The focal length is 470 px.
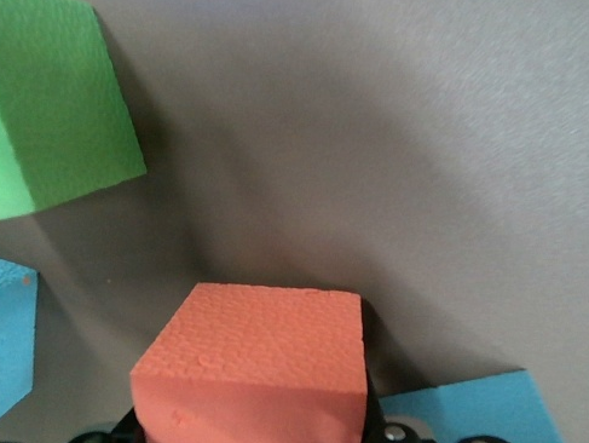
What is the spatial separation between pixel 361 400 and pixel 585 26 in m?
0.120

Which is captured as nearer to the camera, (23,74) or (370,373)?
(23,74)

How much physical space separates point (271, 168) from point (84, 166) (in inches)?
2.30

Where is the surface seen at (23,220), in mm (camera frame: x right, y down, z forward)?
(-107, 0, 184)

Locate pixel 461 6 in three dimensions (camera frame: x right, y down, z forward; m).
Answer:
(0.049, -0.063, 0.136)

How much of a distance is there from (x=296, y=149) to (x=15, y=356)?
14.5cm

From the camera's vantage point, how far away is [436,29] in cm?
13.8

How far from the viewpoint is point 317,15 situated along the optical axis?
0.144 m

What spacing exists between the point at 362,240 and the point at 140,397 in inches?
3.31

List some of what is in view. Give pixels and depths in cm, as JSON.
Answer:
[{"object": "orange block", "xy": [250, 390], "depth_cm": 10.9}]

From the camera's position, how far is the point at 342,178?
15.5cm

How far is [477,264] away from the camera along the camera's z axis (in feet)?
0.507

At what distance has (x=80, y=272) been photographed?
0.608 ft

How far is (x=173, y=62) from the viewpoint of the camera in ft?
0.513

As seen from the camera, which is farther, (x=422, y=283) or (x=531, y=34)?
(x=422, y=283)

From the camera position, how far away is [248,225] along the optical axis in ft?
0.545

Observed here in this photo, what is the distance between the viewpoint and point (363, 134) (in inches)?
5.92

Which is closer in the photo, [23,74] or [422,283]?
[23,74]
